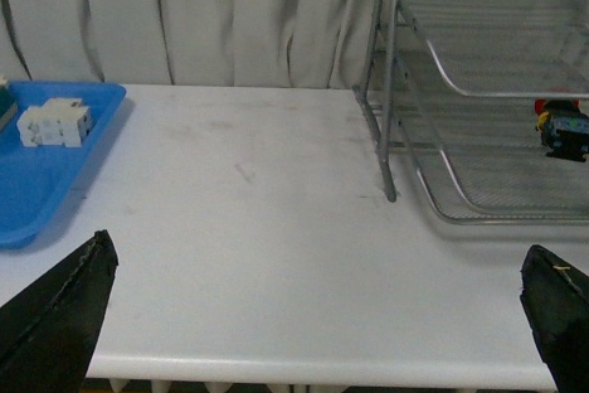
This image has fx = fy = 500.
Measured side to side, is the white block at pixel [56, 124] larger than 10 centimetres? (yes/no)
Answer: No
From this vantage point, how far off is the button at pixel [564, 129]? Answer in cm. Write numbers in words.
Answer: Forty-four centimetres
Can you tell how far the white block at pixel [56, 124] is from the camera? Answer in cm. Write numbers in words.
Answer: Fifty-nine centimetres
